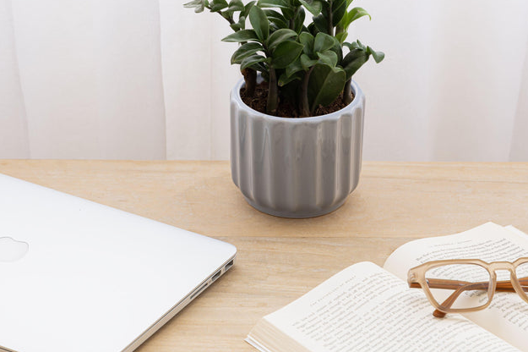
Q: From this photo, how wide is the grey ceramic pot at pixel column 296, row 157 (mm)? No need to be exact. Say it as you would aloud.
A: One hundred twenty-six millimetres
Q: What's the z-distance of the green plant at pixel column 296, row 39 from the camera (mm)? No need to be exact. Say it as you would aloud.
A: One thousand thirty-seven millimetres
